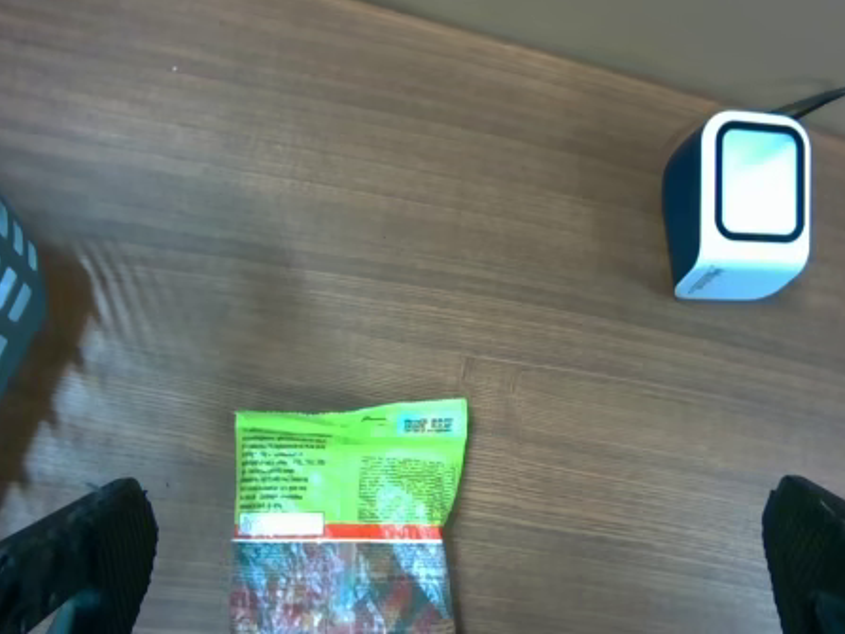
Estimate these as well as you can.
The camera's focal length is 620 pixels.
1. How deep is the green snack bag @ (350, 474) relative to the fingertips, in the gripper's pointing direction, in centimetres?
~20.8 centimetres.
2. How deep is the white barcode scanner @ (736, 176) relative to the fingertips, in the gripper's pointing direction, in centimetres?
~35.1 centimetres.
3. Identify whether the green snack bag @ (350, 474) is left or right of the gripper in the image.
Left.
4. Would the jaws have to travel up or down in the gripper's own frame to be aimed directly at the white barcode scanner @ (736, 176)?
Down.
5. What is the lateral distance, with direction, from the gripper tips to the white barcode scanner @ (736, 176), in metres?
Right: 0.194 metres.
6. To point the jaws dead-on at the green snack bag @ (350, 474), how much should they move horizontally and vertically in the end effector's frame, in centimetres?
Left: 6.4 centimetres / down: 18.2 centimetres.
